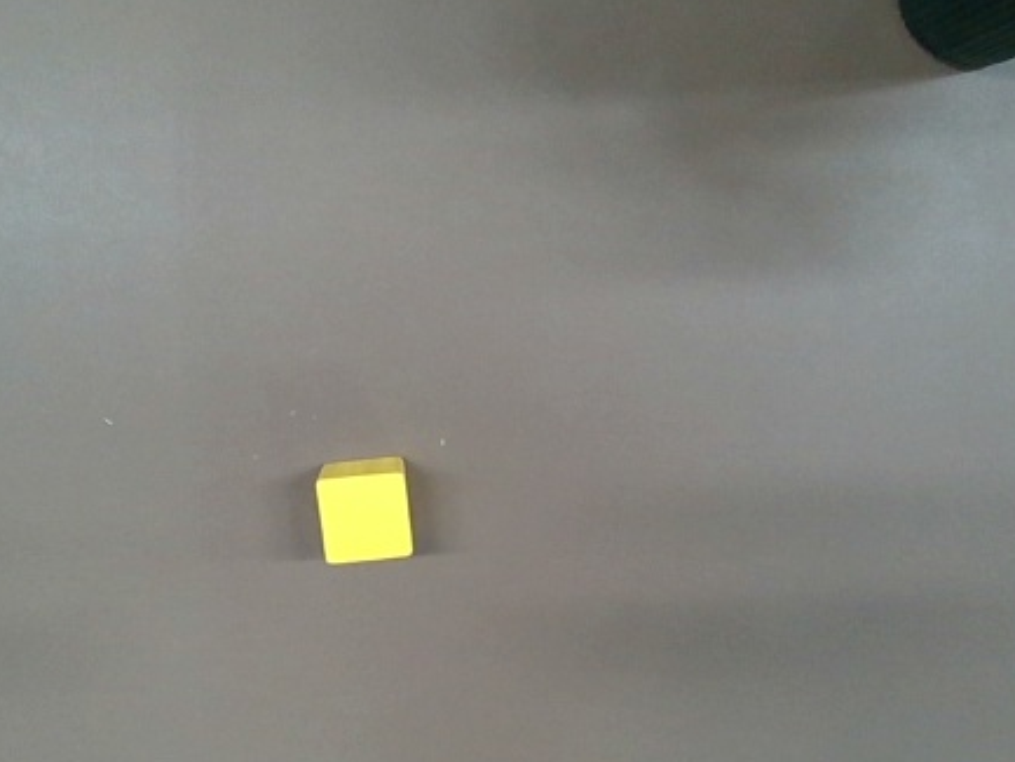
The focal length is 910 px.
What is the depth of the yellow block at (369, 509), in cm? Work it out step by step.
Physical size ≈ 5.1 cm
Opposite edges: (318, 515), (409, 505)
Apparent size = √((409 - 318)² + (515 - 505)²) = 92 px
Depth = focal length · physical size / apparent size = 910 · 5.1 / 92 = 50.4 cm
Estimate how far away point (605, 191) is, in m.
0.518
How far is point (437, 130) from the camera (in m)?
0.510
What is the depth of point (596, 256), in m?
0.525
